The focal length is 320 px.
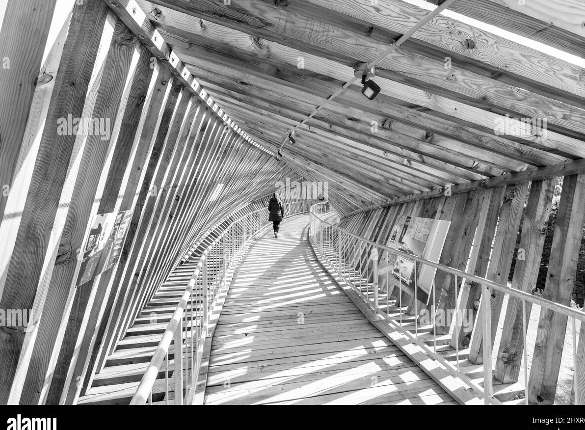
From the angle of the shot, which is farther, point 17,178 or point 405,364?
point 405,364

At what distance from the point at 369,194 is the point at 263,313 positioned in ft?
14.9

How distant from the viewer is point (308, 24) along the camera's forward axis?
220cm

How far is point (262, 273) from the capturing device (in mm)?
8460

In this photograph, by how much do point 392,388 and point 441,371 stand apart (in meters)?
0.69

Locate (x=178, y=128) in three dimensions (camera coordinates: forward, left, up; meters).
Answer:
(3.91, 1.38, 1.05)

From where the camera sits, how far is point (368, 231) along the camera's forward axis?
9.36 meters

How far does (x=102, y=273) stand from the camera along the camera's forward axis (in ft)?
10.1

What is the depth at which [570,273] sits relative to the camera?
3113 mm

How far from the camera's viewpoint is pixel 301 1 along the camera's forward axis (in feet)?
6.36

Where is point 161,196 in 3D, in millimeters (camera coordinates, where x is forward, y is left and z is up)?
(4155, 1691, 243)

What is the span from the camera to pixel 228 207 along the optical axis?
13.0 metres

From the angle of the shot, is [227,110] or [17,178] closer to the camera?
[17,178]

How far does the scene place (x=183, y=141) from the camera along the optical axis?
13.8 ft

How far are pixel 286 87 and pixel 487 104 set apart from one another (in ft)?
6.52

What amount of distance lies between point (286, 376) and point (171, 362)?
63.5 inches

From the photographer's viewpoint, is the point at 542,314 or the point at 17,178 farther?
the point at 542,314

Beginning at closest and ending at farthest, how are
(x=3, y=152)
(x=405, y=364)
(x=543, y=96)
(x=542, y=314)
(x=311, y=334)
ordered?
(x=3, y=152), (x=543, y=96), (x=542, y=314), (x=405, y=364), (x=311, y=334)

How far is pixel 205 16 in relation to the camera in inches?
89.0

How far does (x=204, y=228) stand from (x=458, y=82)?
966cm

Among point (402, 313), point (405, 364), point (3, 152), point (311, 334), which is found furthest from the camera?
point (402, 313)

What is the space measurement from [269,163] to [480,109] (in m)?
9.77

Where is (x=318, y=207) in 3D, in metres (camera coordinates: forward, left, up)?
(27.88, -2.33, 0.62)
